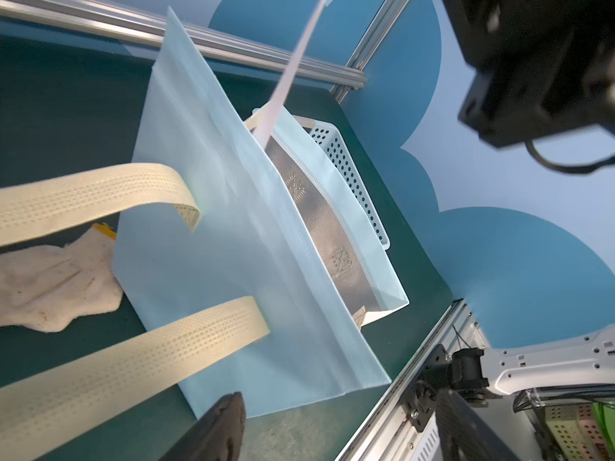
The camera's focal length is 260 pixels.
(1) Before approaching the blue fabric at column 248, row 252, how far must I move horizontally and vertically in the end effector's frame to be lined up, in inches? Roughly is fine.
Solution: Shift 2 in to the left and 1 in up.
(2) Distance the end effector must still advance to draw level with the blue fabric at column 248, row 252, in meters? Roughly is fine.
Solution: Close to 0.06 m.
